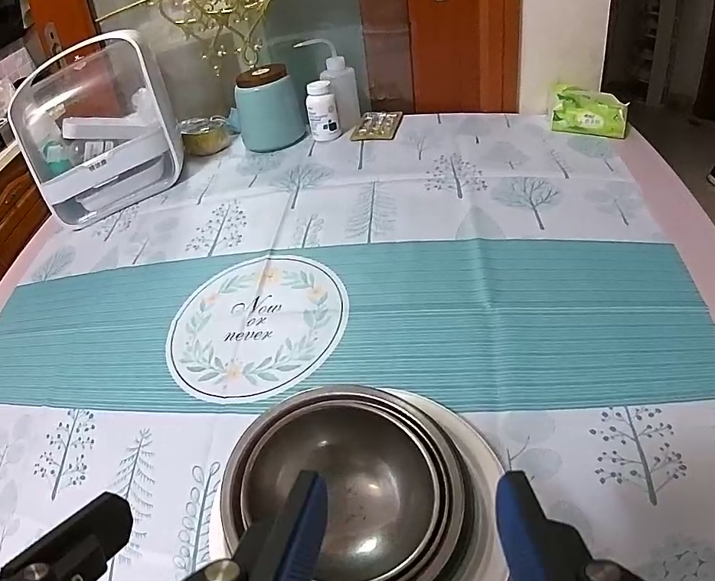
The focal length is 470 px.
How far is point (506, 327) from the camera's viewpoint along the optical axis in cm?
42.5

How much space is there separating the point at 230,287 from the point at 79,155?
0.389m

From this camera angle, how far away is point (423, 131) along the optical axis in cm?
75.4

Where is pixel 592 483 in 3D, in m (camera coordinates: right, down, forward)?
(0.178, 0.144, 0.301)

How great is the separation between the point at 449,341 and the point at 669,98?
3.287 metres

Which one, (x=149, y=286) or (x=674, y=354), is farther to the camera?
(x=149, y=286)

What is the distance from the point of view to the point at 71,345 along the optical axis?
51.0 cm

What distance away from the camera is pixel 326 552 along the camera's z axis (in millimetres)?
231

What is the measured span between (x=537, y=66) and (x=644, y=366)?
0.593 meters

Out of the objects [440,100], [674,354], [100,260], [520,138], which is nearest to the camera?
[674,354]

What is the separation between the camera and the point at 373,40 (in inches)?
30.41

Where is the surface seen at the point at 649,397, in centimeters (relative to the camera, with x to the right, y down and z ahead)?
(25.4, 8.7, 34.4)

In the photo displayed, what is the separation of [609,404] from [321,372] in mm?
258

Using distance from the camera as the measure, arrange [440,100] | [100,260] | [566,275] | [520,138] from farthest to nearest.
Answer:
1. [440,100]
2. [520,138]
3. [100,260]
4. [566,275]

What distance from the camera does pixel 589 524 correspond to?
10.97 inches

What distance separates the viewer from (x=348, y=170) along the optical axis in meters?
0.682

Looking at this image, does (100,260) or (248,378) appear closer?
(248,378)

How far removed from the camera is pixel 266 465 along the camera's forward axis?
0.257m

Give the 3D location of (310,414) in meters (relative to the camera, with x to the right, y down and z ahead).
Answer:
(-0.029, 0.073, 0.272)

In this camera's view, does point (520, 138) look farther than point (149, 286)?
Yes

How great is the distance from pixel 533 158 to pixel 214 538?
635 mm

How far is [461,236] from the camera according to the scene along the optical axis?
532 mm

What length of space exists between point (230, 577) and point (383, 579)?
0.171 meters
